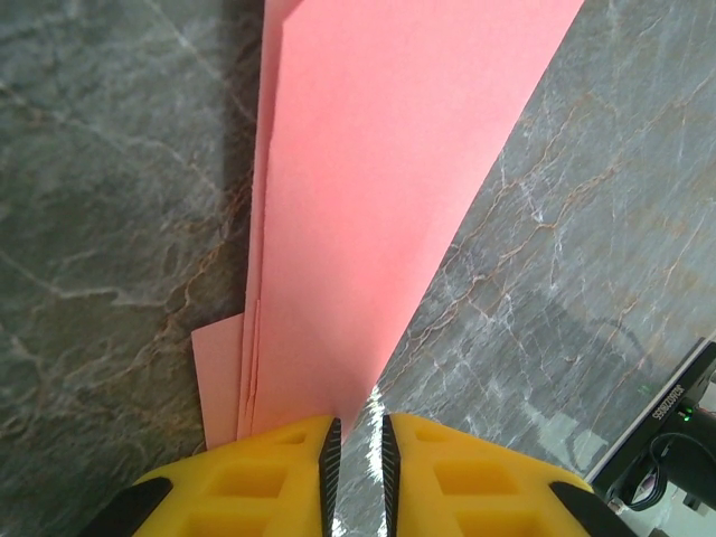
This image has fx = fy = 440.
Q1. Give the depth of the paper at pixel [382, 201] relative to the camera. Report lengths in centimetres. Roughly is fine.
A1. 8 cm.

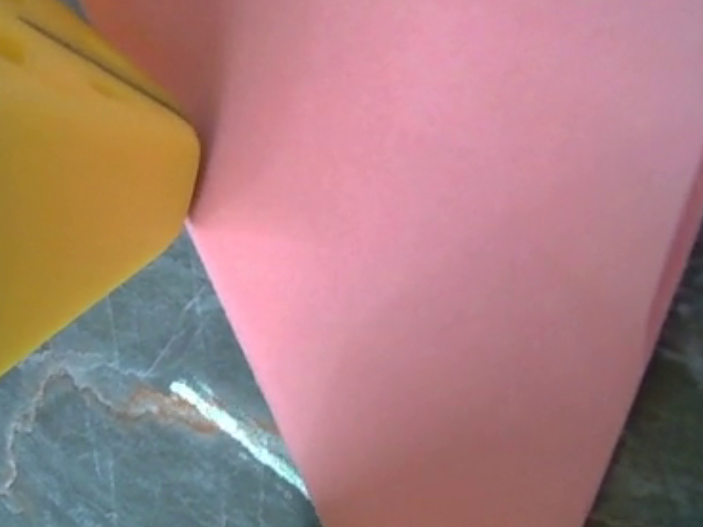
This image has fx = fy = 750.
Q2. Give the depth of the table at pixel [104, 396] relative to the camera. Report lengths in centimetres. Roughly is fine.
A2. 11 cm.

